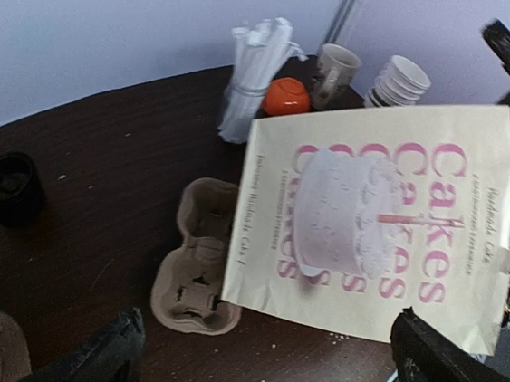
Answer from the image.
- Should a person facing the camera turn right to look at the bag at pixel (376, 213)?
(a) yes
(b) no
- (b) no
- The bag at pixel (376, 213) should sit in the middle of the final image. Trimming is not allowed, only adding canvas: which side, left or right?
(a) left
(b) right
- (b) right
